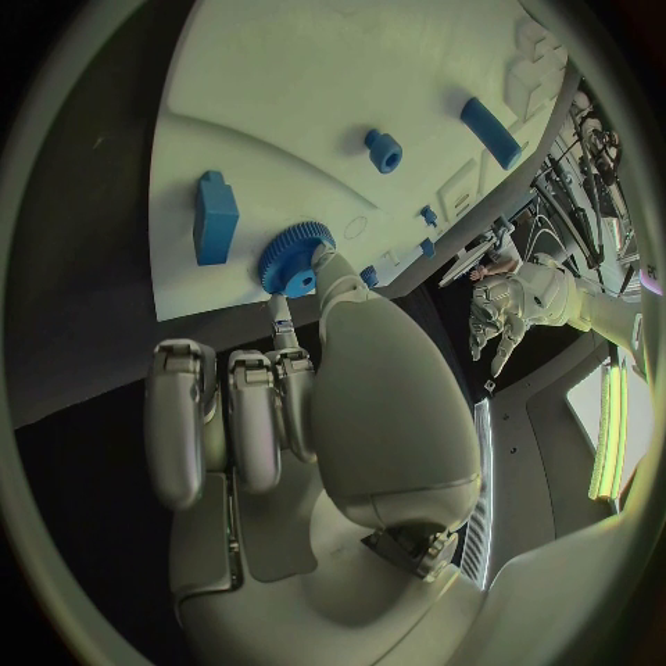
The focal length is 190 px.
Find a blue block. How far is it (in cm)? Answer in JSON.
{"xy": [215, 218], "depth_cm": 5.2}
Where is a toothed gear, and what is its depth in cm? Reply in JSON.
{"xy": [285, 262], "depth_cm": 12.3}
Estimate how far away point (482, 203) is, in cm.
25.3
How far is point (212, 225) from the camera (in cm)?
5.3
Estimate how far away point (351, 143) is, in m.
0.066
